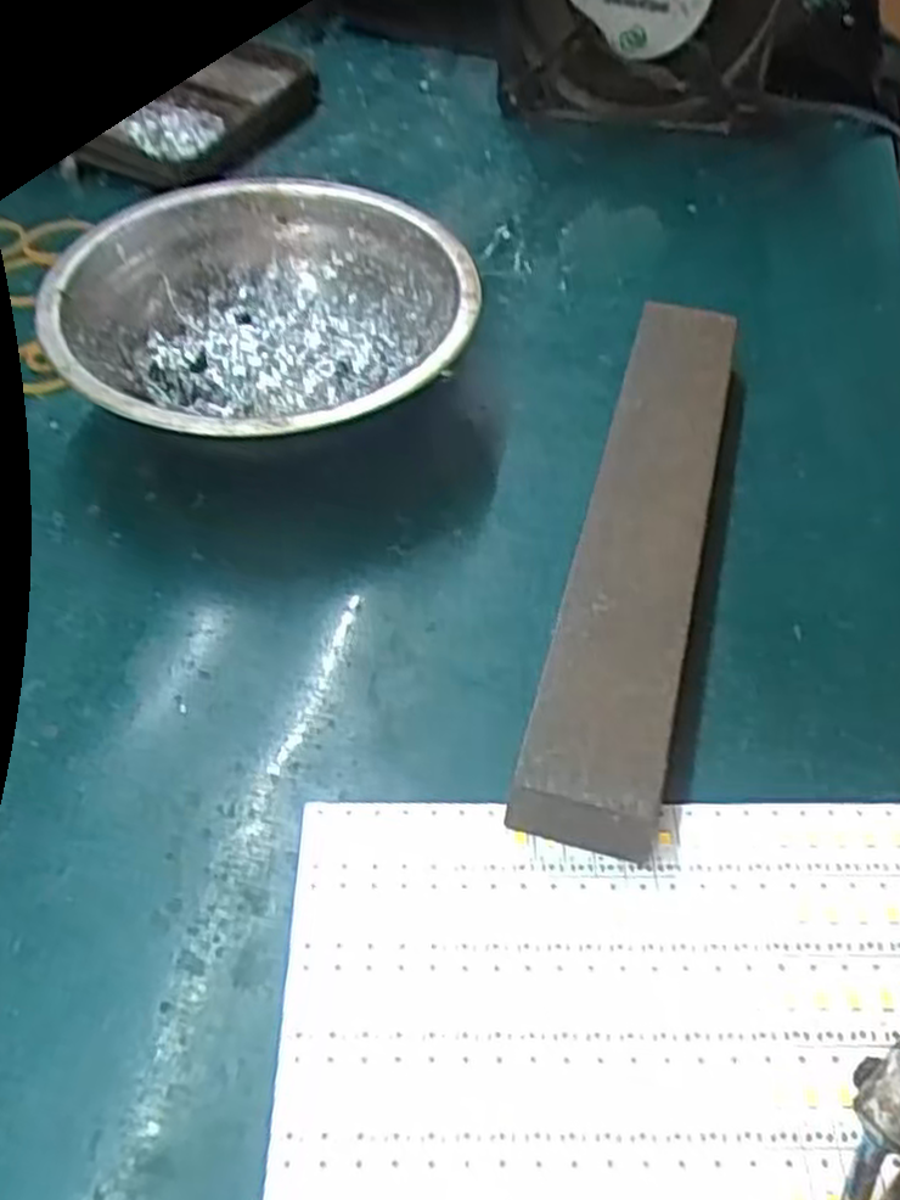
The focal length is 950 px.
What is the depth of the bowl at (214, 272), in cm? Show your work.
Edges: (36, 309), (481, 309)
Real size ≈ 14.1 cm
Size in pixels = 481 - 36 = 445 px
Distance from the camera = focal length · real size / size in pixels = 950 · 14.1 / 445 = 30.1 cm
